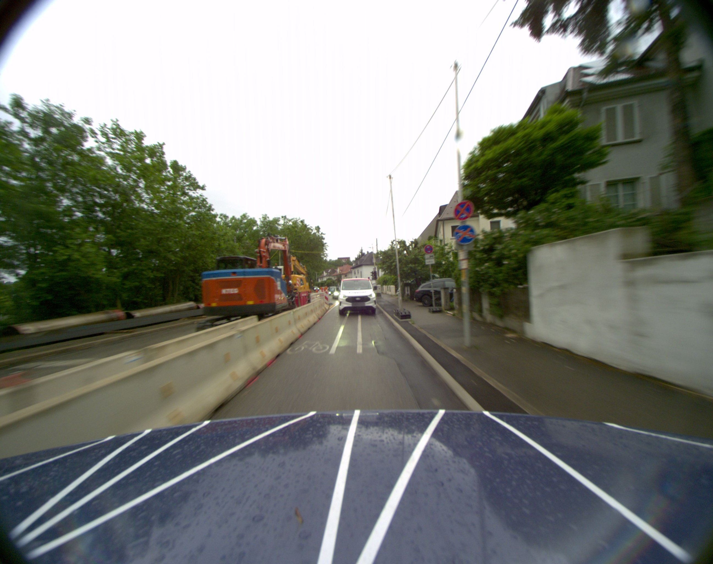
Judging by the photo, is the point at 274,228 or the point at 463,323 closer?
the point at 463,323

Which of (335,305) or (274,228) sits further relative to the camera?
(274,228)

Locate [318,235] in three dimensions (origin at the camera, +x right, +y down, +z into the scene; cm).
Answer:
(-846, -1053, 5335)

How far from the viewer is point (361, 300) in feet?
45.2

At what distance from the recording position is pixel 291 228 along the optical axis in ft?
148

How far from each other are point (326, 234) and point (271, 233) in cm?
1606

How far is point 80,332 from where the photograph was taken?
8664 mm

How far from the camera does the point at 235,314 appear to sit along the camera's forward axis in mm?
7111

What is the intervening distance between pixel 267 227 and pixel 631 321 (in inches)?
1472

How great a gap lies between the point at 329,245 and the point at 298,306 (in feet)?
128

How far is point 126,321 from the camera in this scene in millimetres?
11398

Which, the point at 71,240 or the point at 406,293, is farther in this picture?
the point at 406,293

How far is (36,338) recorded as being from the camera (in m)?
7.52

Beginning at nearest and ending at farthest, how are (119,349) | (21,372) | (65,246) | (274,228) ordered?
(21,372) < (119,349) < (65,246) < (274,228)

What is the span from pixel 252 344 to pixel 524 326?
5.76 metres

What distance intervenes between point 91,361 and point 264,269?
5.03 metres

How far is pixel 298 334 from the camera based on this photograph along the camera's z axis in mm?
7823

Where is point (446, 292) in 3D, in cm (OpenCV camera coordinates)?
(387, 35, 1094)

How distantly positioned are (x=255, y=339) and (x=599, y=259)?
19.4 ft

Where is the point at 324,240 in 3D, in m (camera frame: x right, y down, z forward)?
(-6.69, -8.84, 50.62)

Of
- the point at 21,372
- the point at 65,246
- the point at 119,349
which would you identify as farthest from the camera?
the point at 65,246

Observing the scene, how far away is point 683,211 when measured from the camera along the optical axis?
592 cm

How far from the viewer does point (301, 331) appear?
8.15 meters
